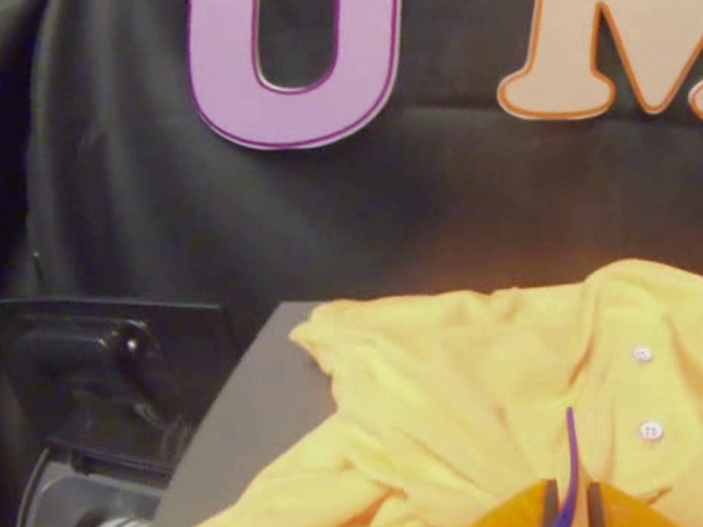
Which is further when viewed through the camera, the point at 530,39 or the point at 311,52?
the point at 311,52

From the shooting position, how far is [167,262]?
2.096ft

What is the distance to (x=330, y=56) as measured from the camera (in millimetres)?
477

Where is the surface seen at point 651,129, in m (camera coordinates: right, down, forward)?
(0.292, -0.169, 0.412)

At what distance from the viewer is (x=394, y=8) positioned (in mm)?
425

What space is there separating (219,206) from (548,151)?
1.301 feet

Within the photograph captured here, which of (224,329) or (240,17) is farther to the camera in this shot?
(240,17)

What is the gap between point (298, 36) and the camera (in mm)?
477

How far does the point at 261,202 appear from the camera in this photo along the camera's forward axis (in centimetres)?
58.2

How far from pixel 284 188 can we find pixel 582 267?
0.363 metres

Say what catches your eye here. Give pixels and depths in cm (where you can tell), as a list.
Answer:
- grey board (237, 418): 21.1 cm
- yellow polo shirt (452, 410)

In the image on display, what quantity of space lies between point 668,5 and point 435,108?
0.266 meters

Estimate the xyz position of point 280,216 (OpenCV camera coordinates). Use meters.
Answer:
(-0.089, -0.063, 0.584)

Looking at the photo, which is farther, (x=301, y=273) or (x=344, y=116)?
(x=301, y=273)

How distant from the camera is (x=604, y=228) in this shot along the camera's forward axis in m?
0.477

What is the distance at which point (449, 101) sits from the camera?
0.463 metres

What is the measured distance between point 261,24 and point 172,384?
413 mm

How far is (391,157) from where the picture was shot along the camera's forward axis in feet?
1.685
